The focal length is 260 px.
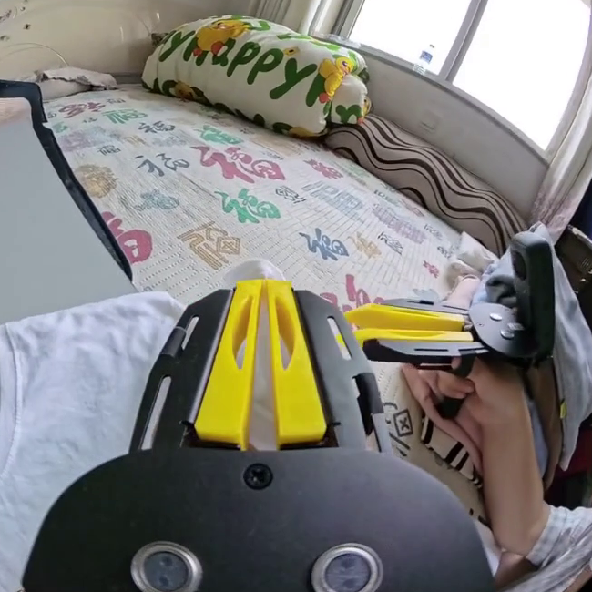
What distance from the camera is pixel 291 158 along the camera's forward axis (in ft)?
2.47

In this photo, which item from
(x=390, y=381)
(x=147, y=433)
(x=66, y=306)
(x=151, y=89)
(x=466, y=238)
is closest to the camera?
(x=147, y=433)

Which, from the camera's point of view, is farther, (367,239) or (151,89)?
(151,89)

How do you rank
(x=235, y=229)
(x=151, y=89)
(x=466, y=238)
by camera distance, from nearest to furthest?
(x=235, y=229), (x=466, y=238), (x=151, y=89)

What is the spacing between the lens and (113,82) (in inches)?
30.89

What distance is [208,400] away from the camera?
0.07 metres

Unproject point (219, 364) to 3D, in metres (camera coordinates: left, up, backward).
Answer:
(0.024, -0.022, -0.079)

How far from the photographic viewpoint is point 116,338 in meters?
0.19

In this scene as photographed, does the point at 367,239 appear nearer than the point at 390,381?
No

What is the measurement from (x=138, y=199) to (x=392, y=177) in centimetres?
99.6

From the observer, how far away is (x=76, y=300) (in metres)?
0.21

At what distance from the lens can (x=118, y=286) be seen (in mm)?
240

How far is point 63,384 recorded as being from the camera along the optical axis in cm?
14.5

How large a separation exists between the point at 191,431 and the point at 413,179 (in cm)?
117.2

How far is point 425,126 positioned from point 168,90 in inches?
53.25

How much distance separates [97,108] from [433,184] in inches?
54.46

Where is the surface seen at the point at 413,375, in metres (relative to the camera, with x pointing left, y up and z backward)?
(-0.157, -0.105, -0.317)

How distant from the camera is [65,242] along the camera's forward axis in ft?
0.78

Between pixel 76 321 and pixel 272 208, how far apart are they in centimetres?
39.2

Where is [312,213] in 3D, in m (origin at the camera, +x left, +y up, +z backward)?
(-0.039, 0.175, -0.532)

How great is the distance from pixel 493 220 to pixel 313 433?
49.56 inches

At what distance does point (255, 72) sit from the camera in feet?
2.59
